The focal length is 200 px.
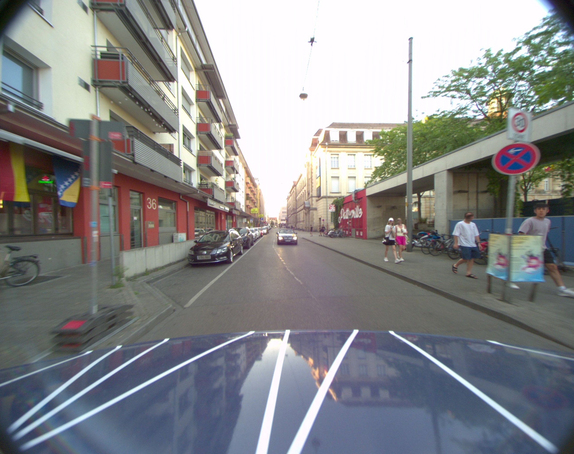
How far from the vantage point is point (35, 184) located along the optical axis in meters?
6.94

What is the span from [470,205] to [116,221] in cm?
1741

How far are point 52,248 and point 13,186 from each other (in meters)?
2.07

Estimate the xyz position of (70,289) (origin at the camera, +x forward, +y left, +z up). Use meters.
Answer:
(5.04, 5.43, -1.51)

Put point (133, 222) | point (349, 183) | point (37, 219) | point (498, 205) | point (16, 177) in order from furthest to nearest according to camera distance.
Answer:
point (349, 183)
point (498, 205)
point (133, 222)
point (37, 219)
point (16, 177)

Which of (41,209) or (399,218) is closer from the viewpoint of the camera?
(41,209)

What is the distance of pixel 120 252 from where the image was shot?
8.75 metres

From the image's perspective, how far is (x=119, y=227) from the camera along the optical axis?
871cm

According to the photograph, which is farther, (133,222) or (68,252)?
(133,222)

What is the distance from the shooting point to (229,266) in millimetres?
8776

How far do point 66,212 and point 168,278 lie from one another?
418 cm

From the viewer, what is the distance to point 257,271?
7670 millimetres

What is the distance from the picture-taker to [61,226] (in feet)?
22.6

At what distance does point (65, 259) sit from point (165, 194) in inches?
261

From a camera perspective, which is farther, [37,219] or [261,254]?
[261,254]

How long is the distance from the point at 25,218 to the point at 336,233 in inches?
909

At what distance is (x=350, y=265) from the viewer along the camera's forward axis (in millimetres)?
8587

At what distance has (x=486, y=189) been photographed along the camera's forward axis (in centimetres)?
1093

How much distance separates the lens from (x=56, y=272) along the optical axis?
20.5 feet

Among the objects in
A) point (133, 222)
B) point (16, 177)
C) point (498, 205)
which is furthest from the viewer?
point (498, 205)

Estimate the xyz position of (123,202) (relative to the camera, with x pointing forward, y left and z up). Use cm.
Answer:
(887, 726, 118)

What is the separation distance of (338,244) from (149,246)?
43.0 ft

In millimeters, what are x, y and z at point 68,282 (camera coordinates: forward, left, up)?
(5635, 6150, -1486)
